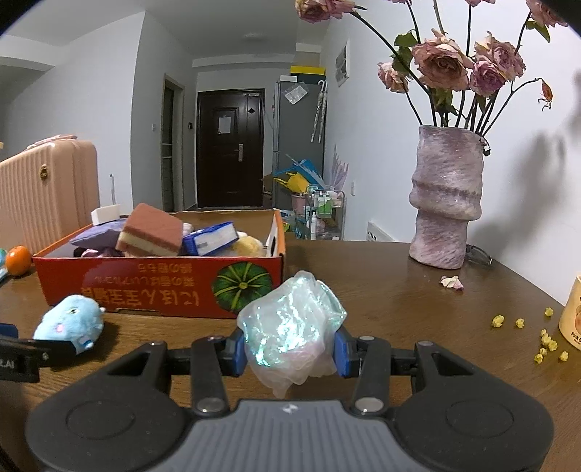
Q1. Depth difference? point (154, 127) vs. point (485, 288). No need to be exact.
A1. 232 cm

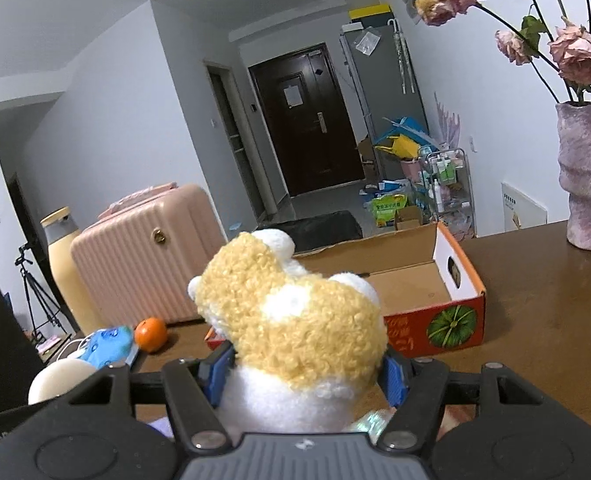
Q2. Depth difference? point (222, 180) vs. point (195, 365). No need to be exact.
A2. 303 cm

